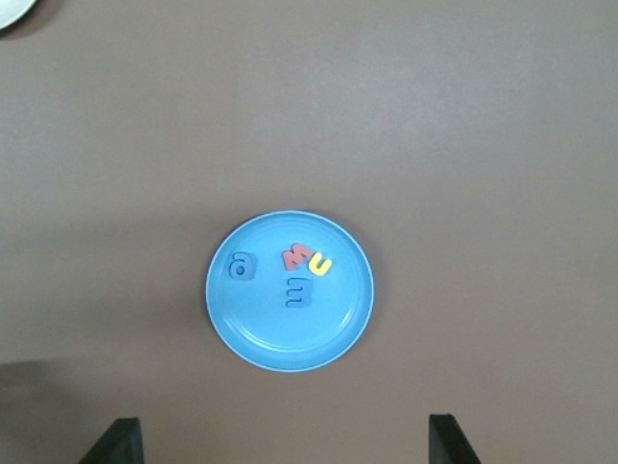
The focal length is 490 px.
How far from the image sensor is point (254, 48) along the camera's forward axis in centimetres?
54.8

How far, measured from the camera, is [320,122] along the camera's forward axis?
1.843 ft

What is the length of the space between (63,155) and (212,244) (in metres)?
0.199

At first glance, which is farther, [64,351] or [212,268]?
[64,351]

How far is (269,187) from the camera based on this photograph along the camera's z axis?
57.4cm

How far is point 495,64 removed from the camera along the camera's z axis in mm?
550

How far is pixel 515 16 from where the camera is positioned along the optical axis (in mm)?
542

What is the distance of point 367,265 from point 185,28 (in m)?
0.336

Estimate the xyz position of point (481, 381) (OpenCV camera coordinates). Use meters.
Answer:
(0.223, 0.193, 0.614)

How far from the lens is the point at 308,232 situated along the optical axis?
57.6cm

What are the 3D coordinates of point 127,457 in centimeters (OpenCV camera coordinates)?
(-5.2, 6.4, 13.6)

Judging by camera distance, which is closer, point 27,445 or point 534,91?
point 534,91

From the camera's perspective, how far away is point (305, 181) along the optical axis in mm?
572

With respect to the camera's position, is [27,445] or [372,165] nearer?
[372,165]

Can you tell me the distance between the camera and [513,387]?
61.6 cm

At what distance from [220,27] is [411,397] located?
503 mm

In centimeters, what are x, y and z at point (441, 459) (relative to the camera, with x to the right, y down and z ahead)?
(3.7, 6.3, 13.1)

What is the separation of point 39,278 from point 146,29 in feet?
1.050

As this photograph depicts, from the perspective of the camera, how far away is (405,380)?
614 millimetres

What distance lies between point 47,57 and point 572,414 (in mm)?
777

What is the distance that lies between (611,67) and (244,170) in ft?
1.436
